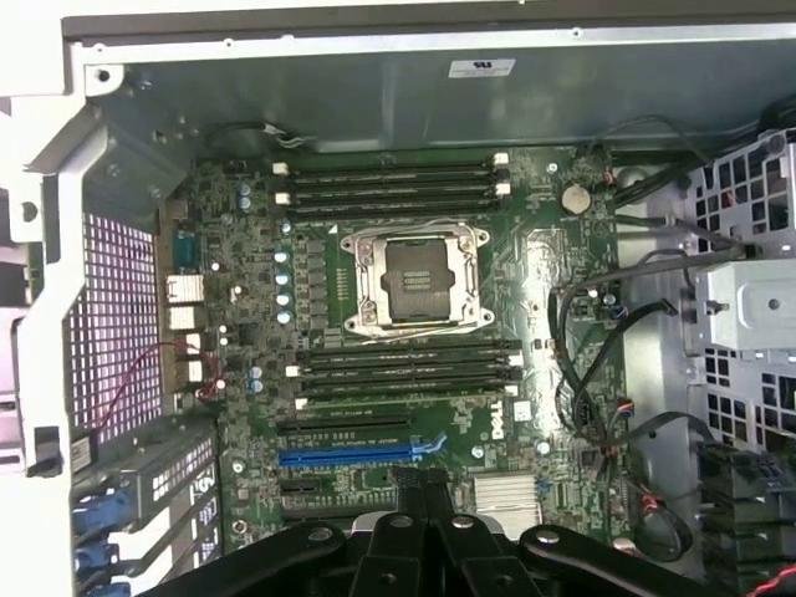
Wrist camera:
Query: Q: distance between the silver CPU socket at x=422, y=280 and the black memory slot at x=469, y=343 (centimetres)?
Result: About 5.5 centimeters
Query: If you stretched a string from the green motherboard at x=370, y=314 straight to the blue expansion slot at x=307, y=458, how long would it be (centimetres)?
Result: About 10.8 centimeters
